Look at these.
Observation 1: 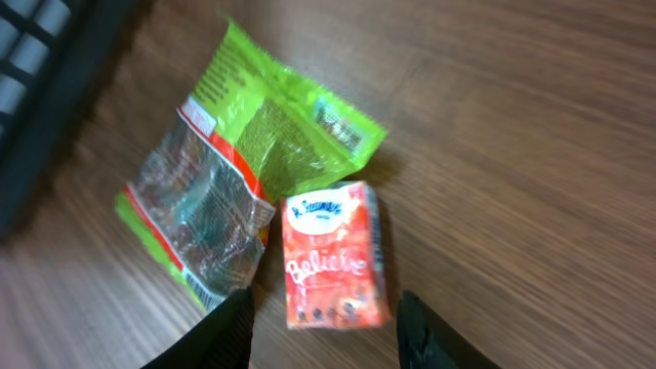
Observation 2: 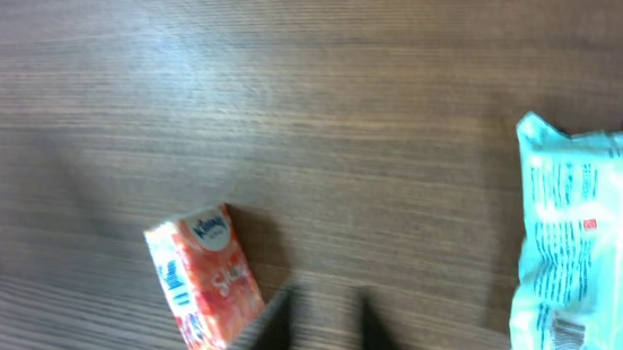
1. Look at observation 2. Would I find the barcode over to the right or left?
right
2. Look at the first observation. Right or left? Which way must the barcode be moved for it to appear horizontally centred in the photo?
right
